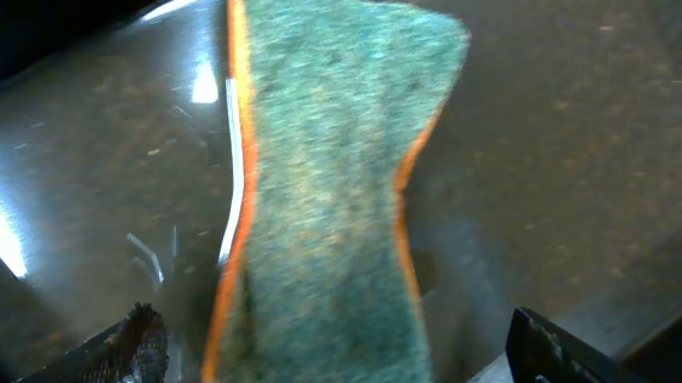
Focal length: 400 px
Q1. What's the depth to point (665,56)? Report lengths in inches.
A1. It's about 5 inches away.

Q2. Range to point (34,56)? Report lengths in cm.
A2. Roughly 10 centimetres.

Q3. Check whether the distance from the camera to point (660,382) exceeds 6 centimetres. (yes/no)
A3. Yes.

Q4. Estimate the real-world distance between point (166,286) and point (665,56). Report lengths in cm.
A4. I'd say 17 centimetres.

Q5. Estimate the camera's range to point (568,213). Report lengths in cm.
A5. About 13 centimetres.

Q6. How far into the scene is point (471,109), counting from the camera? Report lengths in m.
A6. The camera is 0.12 metres from point (471,109).

